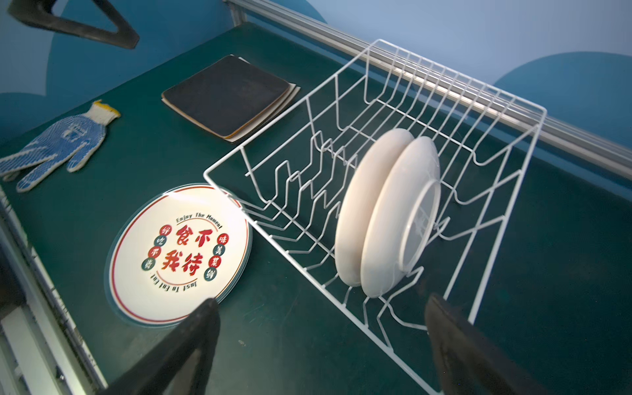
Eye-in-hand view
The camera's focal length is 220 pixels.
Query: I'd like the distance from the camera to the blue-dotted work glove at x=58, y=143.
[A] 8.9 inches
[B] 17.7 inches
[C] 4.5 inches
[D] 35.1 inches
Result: [B] 17.7 inches
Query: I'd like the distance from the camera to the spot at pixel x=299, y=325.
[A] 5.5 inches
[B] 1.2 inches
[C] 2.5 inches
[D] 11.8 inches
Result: [D] 11.8 inches
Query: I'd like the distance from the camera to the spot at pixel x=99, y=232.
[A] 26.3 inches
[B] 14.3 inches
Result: [B] 14.3 inches
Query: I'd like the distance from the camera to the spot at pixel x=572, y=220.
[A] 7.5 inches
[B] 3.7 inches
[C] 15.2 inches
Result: [C] 15.2 inches
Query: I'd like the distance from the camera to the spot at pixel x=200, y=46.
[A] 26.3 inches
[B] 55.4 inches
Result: [A] 26.3 inches
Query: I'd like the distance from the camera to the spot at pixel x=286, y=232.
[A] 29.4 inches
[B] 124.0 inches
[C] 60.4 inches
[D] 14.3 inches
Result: [D] 14.3 inches
